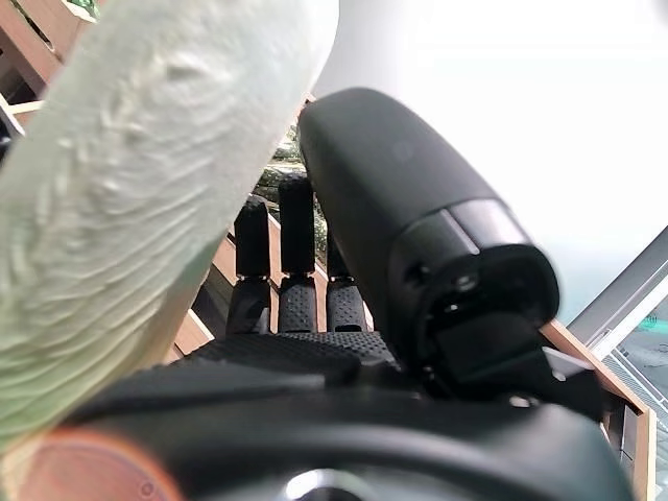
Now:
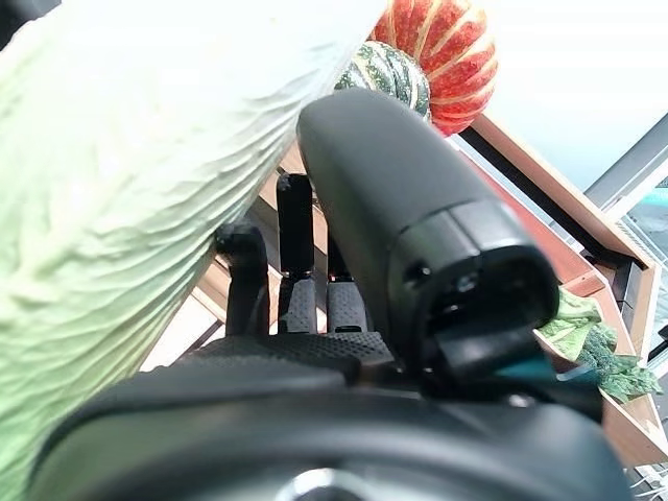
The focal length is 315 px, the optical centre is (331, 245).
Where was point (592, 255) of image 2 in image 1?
hidden
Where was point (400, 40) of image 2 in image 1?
hidden
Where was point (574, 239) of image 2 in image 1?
hidden
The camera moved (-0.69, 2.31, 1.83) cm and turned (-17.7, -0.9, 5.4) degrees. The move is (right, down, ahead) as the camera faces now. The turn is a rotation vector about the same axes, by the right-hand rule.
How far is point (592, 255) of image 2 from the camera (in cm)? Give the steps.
Match in image 1: hidden, so can't triangulate
Depth ≈ 65.7 cm
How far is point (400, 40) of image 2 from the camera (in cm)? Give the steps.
Match in image 1: hidden, so can't triangulate
Depth ≈ 41.3 cm
